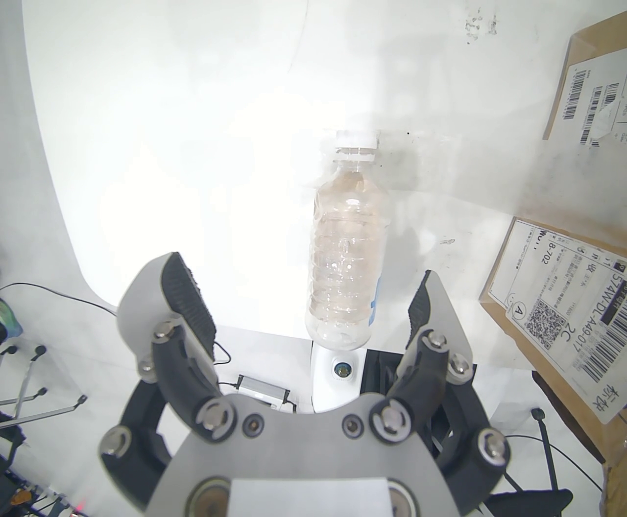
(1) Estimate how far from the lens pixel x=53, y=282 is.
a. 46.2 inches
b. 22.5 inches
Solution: a. 46.2 inches
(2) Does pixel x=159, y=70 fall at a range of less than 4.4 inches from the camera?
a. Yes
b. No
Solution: b. No
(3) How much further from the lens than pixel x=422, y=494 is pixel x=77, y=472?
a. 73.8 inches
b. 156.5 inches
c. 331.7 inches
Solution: a. 73.8 inches
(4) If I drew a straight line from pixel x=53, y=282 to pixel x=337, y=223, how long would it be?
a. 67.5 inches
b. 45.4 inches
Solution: a. 67.5 inches
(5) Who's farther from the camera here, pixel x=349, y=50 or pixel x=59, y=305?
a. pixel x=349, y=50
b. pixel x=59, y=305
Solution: b. pixel x=59, y=305
